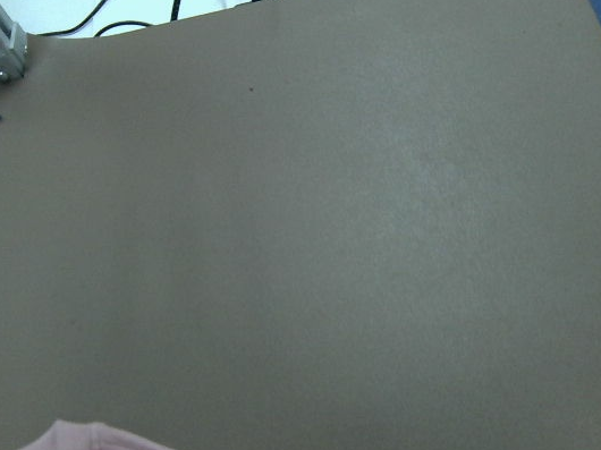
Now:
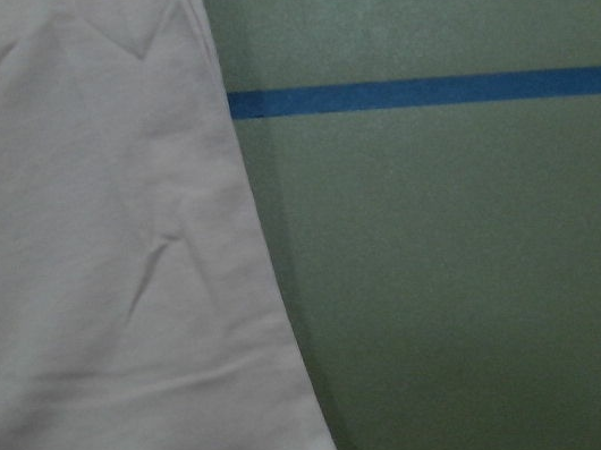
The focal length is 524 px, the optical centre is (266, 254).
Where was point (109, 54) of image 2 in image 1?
out of view
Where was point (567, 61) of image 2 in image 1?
out of view
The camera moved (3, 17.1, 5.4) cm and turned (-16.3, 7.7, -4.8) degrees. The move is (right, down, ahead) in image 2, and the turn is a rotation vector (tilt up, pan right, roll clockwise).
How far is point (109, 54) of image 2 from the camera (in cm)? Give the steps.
Match in image 1: out of view, so can't triangulate
Estimated depth ~ 17.9 cm
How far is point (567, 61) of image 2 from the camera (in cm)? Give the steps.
Match in image 1: out of view, so can't triangulate
Estimated depth ~ 17.9 cm
